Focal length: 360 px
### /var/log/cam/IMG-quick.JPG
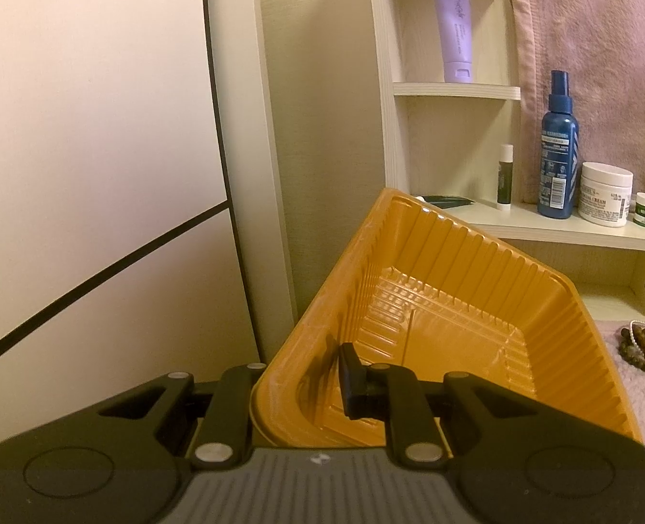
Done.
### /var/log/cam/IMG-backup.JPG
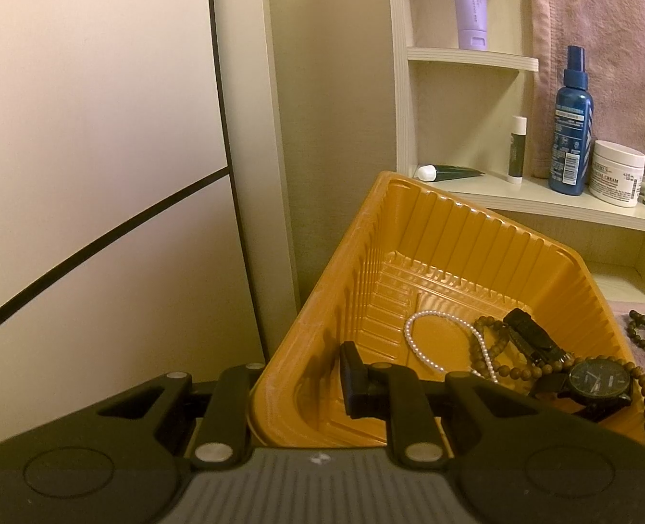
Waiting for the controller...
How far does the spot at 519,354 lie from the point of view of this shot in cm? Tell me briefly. That's 22.5 centimetres.
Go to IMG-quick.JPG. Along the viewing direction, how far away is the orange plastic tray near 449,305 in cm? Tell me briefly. Close to 30.3 centimetres.
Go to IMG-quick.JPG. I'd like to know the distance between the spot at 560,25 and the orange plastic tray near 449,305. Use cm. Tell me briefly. Estimated: 33.4 centimetres.
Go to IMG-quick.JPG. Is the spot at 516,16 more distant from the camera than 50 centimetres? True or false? false
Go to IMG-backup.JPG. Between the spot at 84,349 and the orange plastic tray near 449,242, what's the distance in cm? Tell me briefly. Roughly 34.1 centimetres.
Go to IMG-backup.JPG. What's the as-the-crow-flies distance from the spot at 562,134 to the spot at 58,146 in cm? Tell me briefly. Roughly 44.8 centimetres in a straight line.
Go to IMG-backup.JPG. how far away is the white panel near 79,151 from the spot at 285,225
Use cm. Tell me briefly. Roughly 27.7 centimetres in a straight line.
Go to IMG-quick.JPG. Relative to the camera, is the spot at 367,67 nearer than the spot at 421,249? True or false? false
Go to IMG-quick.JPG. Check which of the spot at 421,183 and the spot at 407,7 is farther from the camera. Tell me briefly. Probably the spot at 421,183.
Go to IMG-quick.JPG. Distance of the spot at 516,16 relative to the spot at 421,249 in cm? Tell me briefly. approx 28.4 centimetres
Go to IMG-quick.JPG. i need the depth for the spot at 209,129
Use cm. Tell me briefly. Approximately 39.4 centimetres.
